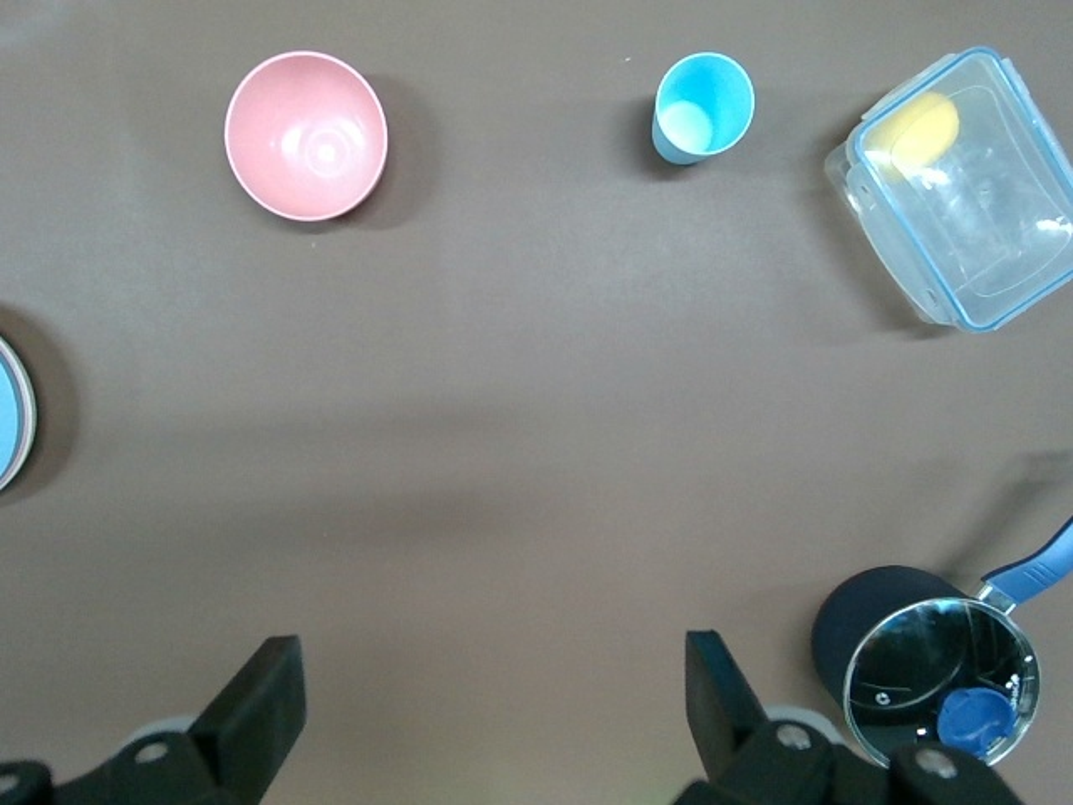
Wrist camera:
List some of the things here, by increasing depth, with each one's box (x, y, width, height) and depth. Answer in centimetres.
yellow object: [865, 92, 94, 86], 51.1 cm
blue round lid: [937, 688, 79, 70], 51.7 cm
clear plastic container: [827, 47, 246, 285], 51.8 cm
blue plastic object: [982, 518, 91, 87], 54.9 cm
blue cup: [652, 52, 102, 112], 55.9 cm
pink bowl: [225, 52, 162, 169], 57.4 cm
blue round lid: [0, 339, 35, 151], 58.6 cm

